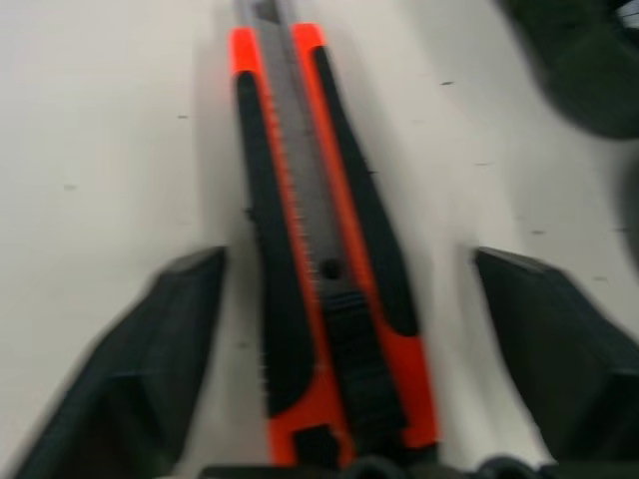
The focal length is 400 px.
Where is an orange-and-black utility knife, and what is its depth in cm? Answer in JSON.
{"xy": [349, 393], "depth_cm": 8.1}
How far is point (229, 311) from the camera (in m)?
0.099
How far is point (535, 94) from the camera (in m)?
0.130
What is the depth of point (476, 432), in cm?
9.6
